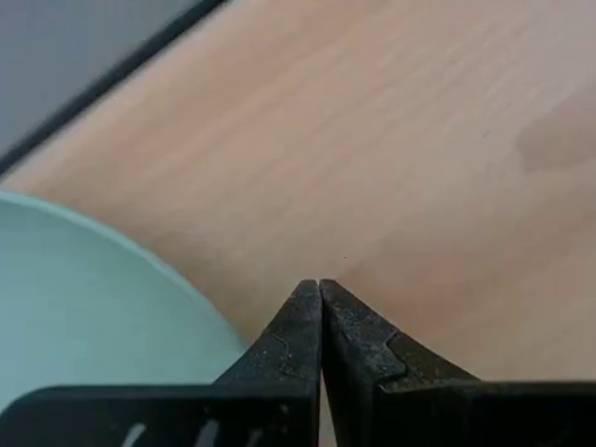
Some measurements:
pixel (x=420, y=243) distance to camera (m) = 0.126
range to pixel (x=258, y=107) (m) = 0.128
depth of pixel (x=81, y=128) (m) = 0.127
